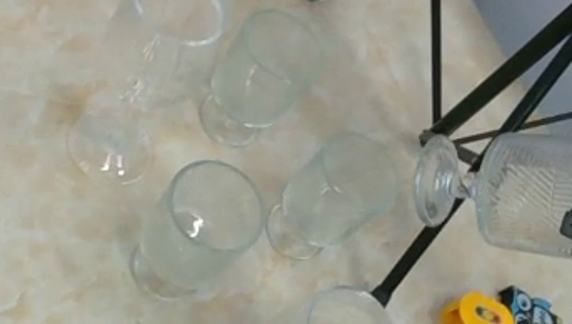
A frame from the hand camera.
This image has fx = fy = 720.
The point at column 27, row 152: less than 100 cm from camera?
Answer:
Yes.
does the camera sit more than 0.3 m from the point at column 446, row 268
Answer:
Yes.
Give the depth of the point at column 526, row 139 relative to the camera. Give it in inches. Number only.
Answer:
15.6
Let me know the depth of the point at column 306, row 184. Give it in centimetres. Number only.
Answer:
56.0
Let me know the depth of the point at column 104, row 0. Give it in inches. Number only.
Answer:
26.2
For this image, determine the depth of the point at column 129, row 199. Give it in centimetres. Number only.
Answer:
57.9
